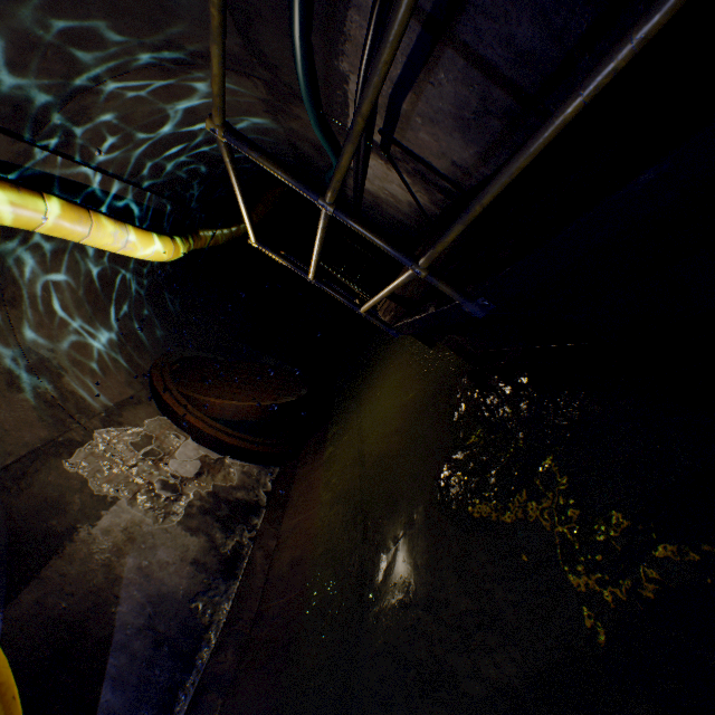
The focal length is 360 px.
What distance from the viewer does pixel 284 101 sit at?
3807mm

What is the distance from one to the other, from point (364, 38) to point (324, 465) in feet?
16.5

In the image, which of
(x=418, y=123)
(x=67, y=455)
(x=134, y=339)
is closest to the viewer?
(x=418, y=123)

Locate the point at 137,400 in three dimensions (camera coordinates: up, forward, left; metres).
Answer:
(-0.64, 5.32, 3.27)

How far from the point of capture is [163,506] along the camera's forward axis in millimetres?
4121

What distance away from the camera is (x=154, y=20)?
286 centimetres

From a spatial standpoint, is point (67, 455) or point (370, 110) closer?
point (370, 110)

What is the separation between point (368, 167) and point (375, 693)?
16.1 ft

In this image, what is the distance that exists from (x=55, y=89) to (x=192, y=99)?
1314 millimetres

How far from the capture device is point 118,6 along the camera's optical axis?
270cm

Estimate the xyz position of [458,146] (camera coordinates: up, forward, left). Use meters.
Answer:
(1.55, 2.63, -0.74)

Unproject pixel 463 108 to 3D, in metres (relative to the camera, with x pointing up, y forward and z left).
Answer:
(1.63, 2.34, -0.69)

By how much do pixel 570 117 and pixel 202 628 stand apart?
14.5 feet

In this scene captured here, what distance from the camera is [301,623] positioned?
3.14m

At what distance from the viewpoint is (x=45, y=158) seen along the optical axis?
3686 mm

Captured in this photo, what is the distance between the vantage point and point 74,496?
358 centimetres

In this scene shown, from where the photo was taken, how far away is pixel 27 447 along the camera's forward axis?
143 inches

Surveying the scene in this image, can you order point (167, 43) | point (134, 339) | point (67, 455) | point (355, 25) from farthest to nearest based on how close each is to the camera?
point (134, 339)
point (67, 455)
point (167, 43)
point (355, 25)

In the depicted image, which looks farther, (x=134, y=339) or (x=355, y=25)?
(x=134, y=339)

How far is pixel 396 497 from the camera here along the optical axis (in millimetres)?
3369

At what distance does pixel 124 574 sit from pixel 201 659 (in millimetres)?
1031

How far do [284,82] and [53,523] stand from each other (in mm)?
4600
